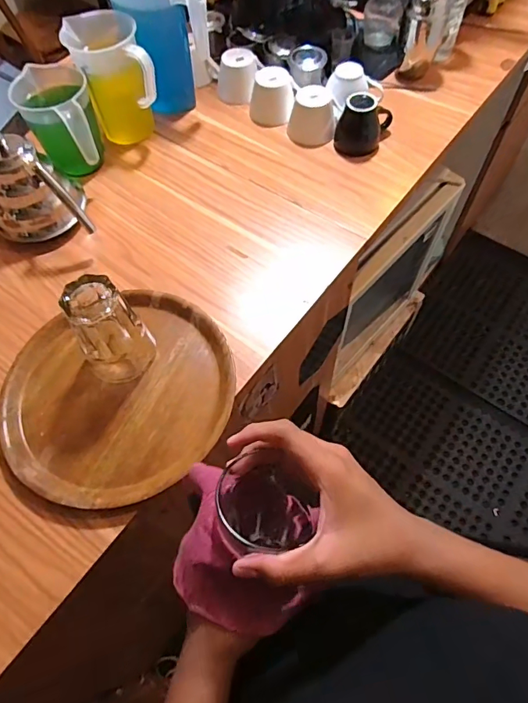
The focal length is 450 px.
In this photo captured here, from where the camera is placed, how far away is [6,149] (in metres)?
0.629

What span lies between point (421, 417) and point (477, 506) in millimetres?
318

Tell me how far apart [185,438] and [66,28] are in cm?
67.4

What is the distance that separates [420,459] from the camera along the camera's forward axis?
1462 millimetres

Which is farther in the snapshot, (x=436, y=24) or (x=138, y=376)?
(x=436, y=24)

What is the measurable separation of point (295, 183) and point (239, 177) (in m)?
0.097

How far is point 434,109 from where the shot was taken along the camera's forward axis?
2.777 feet

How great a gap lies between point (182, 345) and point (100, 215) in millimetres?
293

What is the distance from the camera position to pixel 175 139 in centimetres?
82.3

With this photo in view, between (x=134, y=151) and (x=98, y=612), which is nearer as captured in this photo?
(x=134, y=151)

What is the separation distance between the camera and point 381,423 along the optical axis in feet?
5.075

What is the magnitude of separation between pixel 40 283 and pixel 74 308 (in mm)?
217

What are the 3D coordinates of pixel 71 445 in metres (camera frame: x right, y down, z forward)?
(-0.234, 0.115, 0.549)

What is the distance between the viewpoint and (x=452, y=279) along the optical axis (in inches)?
70.86

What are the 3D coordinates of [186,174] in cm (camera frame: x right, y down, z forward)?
(-13.2, -30.3, 77.2)

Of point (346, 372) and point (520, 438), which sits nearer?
point (346, 372)

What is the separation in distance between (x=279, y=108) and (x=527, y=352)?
130.4cm

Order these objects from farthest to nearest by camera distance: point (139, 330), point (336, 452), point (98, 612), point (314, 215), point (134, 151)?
point (98, 612) → point (134, 151) → point (314, 215) → point (139, 330) → point (336, 452)

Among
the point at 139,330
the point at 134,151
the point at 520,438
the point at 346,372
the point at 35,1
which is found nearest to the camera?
the point at 139,330

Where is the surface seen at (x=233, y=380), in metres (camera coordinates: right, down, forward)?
(-0.038, 0.036, 0.568)

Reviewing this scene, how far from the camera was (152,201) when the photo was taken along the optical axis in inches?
29.35

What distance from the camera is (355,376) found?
1.305 meters

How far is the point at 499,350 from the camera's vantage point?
5.388 feet
